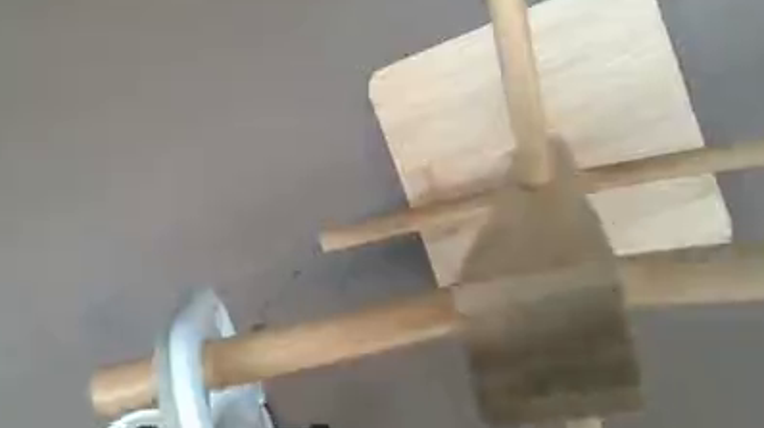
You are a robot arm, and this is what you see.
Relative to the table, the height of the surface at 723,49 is 0 centimeters.
